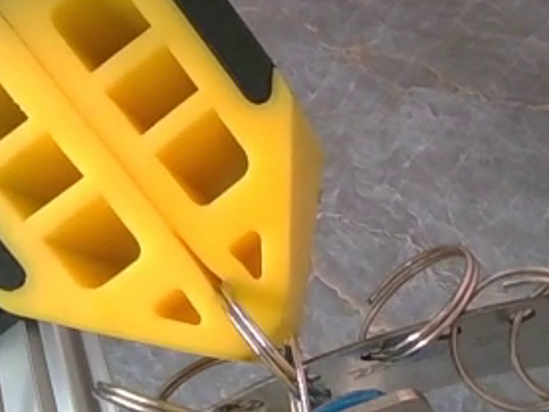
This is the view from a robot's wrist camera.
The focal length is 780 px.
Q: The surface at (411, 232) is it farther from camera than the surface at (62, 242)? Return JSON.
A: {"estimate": true}
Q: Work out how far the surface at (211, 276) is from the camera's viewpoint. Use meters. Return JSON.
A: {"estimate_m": 0.111}
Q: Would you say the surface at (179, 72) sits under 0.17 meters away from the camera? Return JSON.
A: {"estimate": true}
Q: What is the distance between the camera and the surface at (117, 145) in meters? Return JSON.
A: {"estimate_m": 0.109}
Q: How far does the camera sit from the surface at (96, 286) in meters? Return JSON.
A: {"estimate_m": 0.113}
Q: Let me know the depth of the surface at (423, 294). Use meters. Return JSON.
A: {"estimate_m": 0.311}
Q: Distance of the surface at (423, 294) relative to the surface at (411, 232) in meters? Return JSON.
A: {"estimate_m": 0.031}
